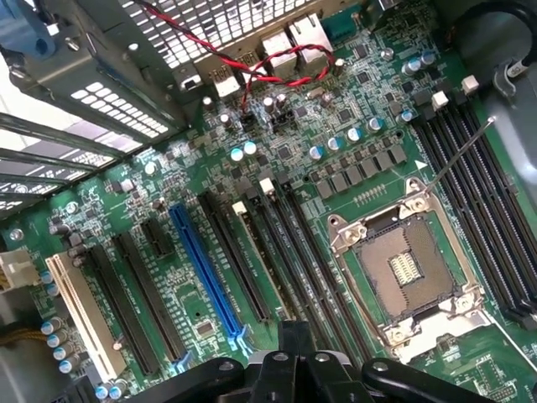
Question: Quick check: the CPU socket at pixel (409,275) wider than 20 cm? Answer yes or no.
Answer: no

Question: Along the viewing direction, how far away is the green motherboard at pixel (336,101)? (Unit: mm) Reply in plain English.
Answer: The z-distance from the camera to the green motherboard at pixel (336,101) is 215 mm.

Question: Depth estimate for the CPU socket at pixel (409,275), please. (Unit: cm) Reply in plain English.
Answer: The camera sees the CPU socket at pixel (409,275) at a depth of 21.4 cm.

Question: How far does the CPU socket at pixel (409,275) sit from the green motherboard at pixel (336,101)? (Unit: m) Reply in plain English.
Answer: In the real scene, the green motherboard at pixel (336,101) and the CPU socket at pixel (409,275) are separated by 0.123 m, point to point.

